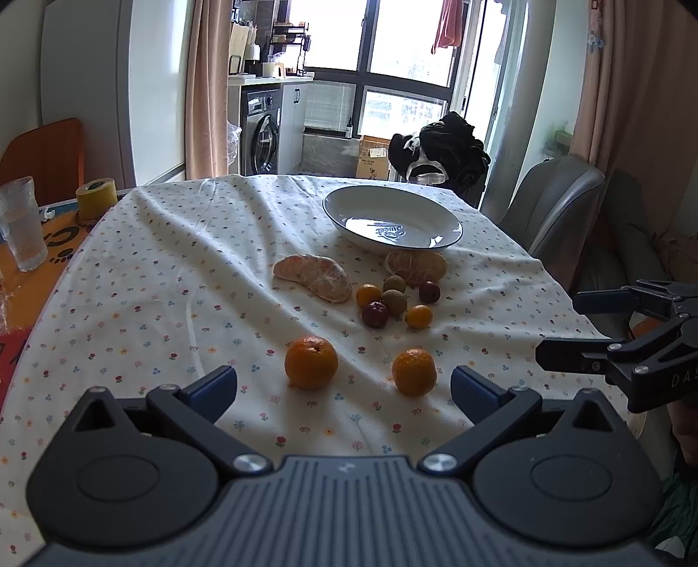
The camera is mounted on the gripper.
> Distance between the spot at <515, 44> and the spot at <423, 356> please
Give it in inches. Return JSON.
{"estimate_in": 69.6}
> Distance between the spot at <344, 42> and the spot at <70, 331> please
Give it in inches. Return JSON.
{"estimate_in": 121.5}
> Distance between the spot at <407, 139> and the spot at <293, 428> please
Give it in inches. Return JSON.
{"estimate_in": 55.2}
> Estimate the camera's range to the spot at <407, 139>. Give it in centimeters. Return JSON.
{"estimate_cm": 133.8}
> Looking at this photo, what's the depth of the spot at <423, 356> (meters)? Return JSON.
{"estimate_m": 0.251}
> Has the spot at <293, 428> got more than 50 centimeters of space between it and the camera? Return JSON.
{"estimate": false}
